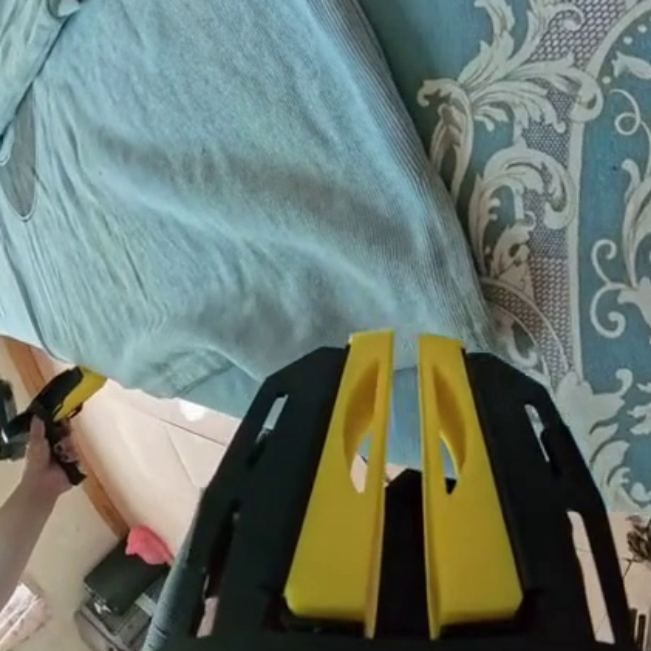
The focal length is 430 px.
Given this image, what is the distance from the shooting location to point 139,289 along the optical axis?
20.42 inches

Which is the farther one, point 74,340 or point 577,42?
point 74,340

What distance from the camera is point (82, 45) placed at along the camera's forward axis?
0.390 metres

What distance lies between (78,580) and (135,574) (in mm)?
738

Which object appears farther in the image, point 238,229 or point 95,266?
point 95,266

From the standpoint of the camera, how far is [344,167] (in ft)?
0.976

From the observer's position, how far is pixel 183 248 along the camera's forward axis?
1.429ft

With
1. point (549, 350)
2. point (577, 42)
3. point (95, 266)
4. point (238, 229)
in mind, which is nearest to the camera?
point (577, 42)

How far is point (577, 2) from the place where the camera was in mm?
173

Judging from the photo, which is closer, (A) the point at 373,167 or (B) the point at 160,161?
(A) the point at 373,167

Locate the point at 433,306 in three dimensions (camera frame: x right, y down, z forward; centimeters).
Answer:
(7.5, -1.3, 29.7)

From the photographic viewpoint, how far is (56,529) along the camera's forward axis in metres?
3.868

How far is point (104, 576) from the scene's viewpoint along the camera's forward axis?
4.059 metres

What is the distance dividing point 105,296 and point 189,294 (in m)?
0.213

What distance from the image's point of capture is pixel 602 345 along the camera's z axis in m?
0.239

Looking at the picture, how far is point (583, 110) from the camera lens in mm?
198

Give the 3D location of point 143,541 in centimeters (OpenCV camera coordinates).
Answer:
(-191.3, 210.5, 389.8)

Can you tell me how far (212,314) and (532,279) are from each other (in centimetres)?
29.8

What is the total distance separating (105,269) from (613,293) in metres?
0.581

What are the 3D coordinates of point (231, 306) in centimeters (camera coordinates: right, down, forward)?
(-9.0, -1.8, 41.2)

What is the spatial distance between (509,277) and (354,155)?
0.439ft

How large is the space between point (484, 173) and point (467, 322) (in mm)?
100

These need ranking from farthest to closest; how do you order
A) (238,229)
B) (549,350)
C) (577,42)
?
(238,229) > (549,350) > (577,42)
